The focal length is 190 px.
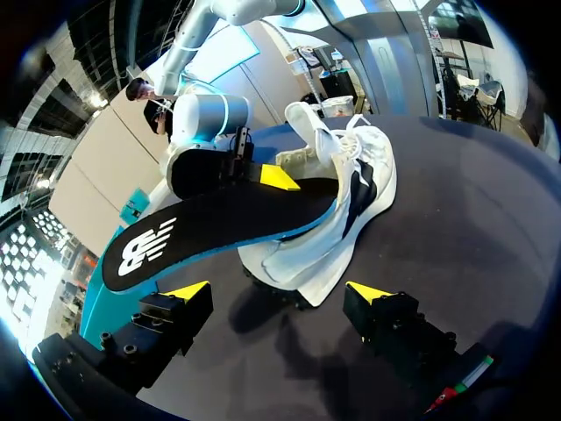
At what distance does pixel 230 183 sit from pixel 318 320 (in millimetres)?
192

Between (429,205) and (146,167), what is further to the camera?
(146,167)

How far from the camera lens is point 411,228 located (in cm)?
17.9

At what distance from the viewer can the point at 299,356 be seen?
15.3 centimetres

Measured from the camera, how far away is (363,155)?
20.1cm

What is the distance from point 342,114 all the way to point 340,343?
2.27 meters

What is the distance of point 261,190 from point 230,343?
20.0cm

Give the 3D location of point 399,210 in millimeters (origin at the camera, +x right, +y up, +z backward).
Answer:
(156, 6, -203)

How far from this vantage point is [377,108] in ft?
2.07

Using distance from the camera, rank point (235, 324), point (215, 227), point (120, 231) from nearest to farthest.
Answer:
point (215, 227) → point (235, 324) → point (120, 231)

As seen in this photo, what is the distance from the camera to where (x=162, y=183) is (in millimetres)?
1514

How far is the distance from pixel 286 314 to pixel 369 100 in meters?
0.86

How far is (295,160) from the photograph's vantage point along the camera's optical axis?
0.657 ft

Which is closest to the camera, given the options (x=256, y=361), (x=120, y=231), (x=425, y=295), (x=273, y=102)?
(x=425, y=295)

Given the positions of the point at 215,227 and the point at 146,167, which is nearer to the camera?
the point at 215,227

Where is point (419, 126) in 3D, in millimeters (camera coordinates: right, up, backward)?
(293, 184, -270)

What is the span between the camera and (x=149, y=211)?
1.32 meters

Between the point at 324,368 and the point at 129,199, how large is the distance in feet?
5.70

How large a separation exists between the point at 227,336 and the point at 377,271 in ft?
0.68

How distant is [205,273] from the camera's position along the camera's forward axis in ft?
1.01

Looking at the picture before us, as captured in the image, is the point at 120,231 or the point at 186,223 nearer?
the point at 186,223

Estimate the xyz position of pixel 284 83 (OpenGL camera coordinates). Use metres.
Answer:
(0.088, 1.993, -2.307)

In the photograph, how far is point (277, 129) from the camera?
59.7 cm
